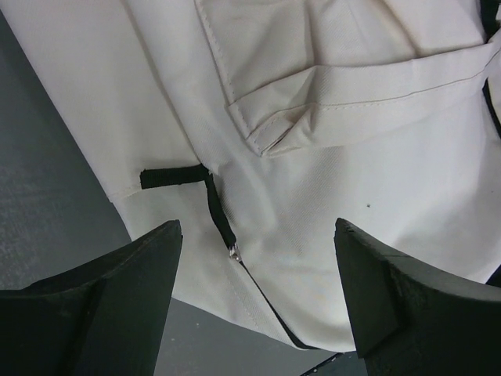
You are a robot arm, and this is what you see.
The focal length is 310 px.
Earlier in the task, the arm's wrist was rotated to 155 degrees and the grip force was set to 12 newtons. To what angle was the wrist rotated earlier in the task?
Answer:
The wrist was rotated to 155 degrees.
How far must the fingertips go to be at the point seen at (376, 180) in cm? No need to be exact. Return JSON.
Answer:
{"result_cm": 9}
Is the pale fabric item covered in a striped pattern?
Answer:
No, it is plain.
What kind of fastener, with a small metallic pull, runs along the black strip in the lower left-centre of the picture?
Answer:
Zipper
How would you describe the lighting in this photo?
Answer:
The lighting is soft and rather dim, with gentle shadows along the fabric folds.
